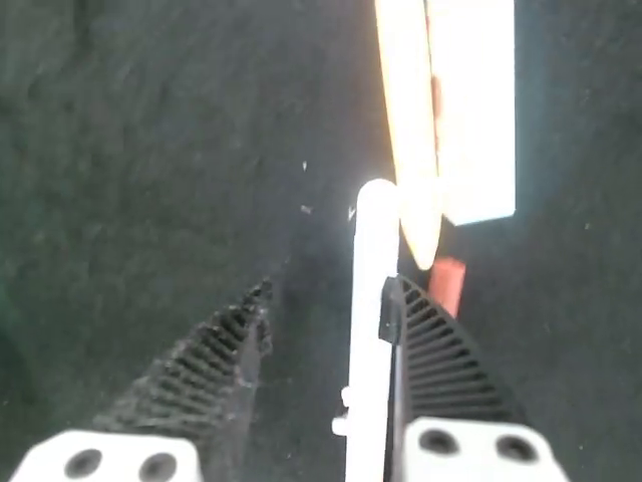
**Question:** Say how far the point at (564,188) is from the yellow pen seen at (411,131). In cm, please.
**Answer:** Around 4.8cm, point to point.

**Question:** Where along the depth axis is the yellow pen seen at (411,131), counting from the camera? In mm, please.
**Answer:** It's roughly 117mm from the lens.

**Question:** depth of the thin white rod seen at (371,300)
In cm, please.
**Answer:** Its depth is about 12.6cm.

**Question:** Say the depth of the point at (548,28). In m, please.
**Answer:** Around 0.115m.

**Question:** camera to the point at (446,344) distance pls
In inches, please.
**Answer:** About 3.9in from the camera.

